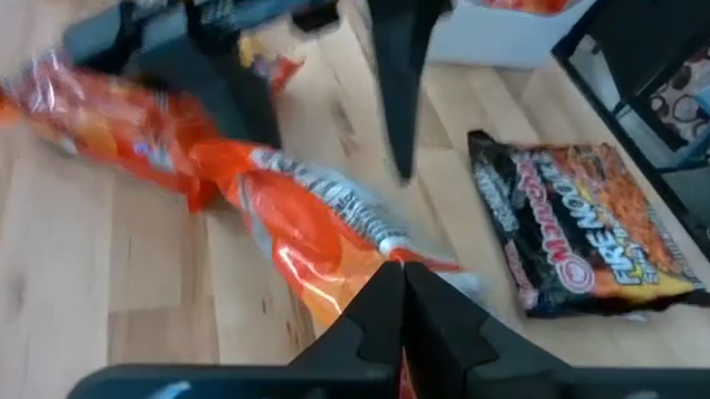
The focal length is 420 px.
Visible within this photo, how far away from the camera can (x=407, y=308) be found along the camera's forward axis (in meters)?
0.085

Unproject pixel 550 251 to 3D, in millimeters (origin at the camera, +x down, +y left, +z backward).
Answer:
(31, -118, -248)

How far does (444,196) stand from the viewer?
10.99 inches

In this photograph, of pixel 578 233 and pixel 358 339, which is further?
pixel 578 233

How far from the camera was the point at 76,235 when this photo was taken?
0.200 metres

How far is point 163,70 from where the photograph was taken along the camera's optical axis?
16.1 cm

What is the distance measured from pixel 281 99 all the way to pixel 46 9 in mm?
163

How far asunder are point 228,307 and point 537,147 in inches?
8.99

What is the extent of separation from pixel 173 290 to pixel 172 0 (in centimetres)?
12.4

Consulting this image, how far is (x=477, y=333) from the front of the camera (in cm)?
6.7

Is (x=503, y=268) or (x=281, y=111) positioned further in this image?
(x=281, y=111)

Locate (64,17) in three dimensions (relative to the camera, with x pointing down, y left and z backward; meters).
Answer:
(-0.120, 0.192, -0.285)

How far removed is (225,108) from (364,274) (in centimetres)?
8.8

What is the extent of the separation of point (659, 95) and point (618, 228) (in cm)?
223.9

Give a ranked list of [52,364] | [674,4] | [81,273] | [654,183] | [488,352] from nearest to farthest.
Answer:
[488,352], [52,364], [81,273], [654,183], [674,4]

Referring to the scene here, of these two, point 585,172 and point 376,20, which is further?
point 585,172

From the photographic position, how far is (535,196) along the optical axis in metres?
0.269

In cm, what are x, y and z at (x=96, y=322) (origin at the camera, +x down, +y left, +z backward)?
(5.3, 11.0, -18.0)

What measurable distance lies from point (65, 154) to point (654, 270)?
1.122 ft

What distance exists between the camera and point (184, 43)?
0.155 m

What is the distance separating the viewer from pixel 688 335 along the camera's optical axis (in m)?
0.264

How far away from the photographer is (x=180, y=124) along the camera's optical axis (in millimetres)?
211

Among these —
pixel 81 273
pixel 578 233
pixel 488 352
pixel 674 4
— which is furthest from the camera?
pixel 674 4
